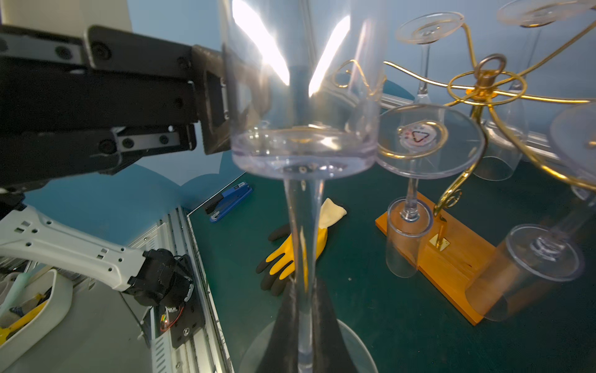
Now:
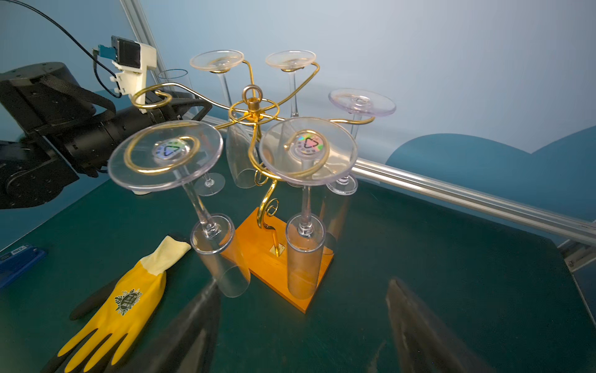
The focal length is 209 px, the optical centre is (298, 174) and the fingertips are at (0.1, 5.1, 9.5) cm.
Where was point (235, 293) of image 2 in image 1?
[400, 274]
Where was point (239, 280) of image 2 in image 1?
[410, 264]
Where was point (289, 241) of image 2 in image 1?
[513, 253]
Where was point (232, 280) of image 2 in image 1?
[405, 262]
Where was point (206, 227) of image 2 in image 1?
[409, 209]
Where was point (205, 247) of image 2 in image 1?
[404, 229]
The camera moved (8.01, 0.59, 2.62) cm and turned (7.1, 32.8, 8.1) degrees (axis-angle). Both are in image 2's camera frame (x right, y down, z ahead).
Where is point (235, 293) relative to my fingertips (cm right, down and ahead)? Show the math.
In image 1: (400, 274)
Lens distortion: small
Corrected for the turn = (400, 274) rotated by (-7.1, -32.8, -8.1) degrees = (289, 288)
Parallax in x = 289 - 235 = 54 px
Pixels from centre = 289 - 298 = -9 px
Depth = (focal length · move right - pixels from centre · move ahead) / parallax = (209 · 8.01 - (-9) · 2.62) / 54 = (1674.09 - (-23.58)) / 54 = 1697.67 / 54 = 31.4 cm
Right of the camera ≈ -9.5 cm
Down from the camera ≈ 16.8 cm
From the fingertips = (right, down, depth) - fingertips = (-9.5, 16.8, 31.4) - (0.1, 5.1, 9.5) = (-9.6, 11.7, 21.9) cm
Between the fingers? no
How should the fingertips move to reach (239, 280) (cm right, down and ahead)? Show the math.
In image 1: (410, 264)
Lens distortion: small
Corrected for the turn = (410, 264) rotated by (-7.1, -32.8, -8.1) degrees = (296, 275)
Parallax in x = 296 - 239 = 57 px
Pixels from centre = 296 - 298 = -2 px
Depth = (focal length · move right - pixels from centre · move ahead) / parallax = (209 · 8.01 - (-2) · 2.62) / 57 = (1674.09 - (-5.24)) / 57 = 1679.33 / 57 = 29.5 cm
Right of the camera ≈ -8.4 cm
Down from the camera ≈ 14.0 cm
From the fingertips = (right, down, depth) - fingertips = (-8.4, 14.0, 29.5) - (0.1, 5.1, 9.5) = (-8.5, 8.9, 20.0) cm
Between the fingers? no
